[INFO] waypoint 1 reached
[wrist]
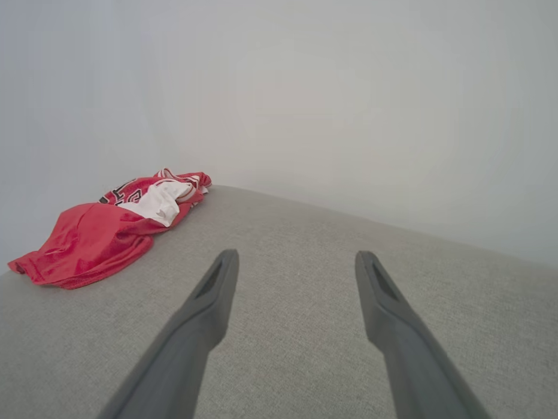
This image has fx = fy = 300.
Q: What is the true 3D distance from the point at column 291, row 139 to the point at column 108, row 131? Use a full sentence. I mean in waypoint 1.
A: As the crow flies, the point at column 291, row 139 to the point at column 108, row 131 is 60.6 centimeters.
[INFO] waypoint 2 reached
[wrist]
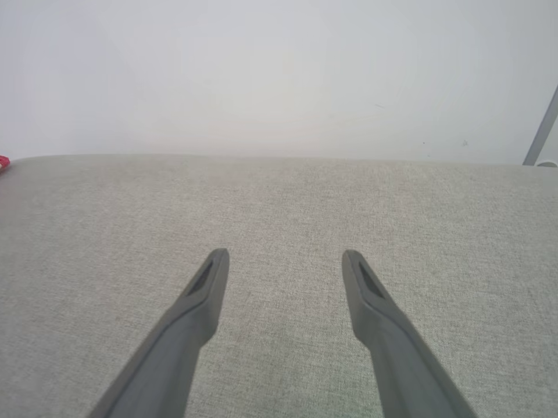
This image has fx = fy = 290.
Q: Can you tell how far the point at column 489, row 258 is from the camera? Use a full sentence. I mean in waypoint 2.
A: The z-distance from the camera to the point at column 489, row 258 is 20.9 centimeters.
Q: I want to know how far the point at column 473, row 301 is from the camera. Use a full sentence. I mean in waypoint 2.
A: The estimated depth of the point at column 473, row 301 from the camera is 18.3 centimeters.
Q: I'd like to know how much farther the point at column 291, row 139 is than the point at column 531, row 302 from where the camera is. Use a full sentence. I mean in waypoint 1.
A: Taking the point at column 531, row 302 as the reference, the point at column 291, row 139 is farther away by 37.0 centimeters.
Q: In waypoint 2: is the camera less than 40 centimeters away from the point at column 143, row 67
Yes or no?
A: No.
